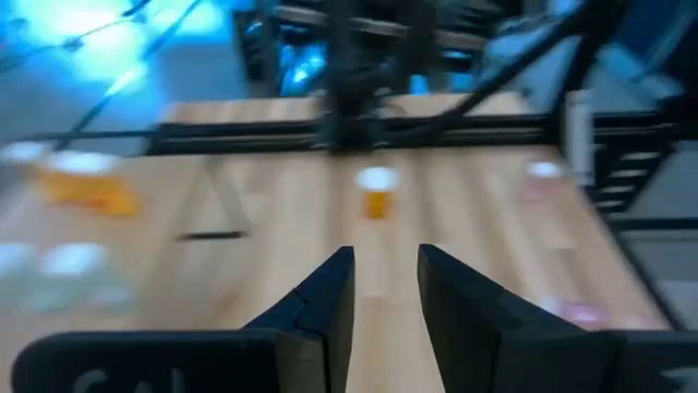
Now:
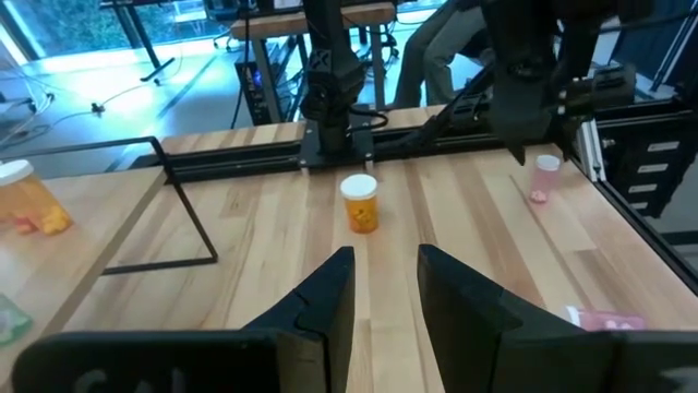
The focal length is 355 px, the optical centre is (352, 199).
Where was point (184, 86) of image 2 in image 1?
[170, 27]
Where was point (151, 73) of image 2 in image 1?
[134, 7]
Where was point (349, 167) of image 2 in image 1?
[362, 152]
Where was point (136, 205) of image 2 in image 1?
[193, 195]
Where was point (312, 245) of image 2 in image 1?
[331, 226]
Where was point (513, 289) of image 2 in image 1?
[503, 279]
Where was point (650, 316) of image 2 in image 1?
[608, 307]
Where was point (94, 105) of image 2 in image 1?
[70, 39]
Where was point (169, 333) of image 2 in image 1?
on the gripper
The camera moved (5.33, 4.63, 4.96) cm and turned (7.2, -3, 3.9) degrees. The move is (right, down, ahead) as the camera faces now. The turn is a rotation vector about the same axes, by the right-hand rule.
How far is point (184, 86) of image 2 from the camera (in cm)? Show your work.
In image 1: (170, 27)
Lens distortion: small
With the camera's turn undone = (170, 27) rotated by (-7.2, 3, -3.9) degrees = (192, 94)
Shift in x = 192 − 184 = 8 px, too small to triangulate
Estimated depth ≈ 339.6 cm
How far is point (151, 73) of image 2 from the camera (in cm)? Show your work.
In image 1: (134, 7)
Lens distortion: small
With the camera's turn undone = (134, 7) rotated by (-7.2, 3, -3.9) degrees = (160, 79)
Shift in x = 160 − 151 = 9 px, too small to triangulate
Estimated depth ≈ 371.9 cm
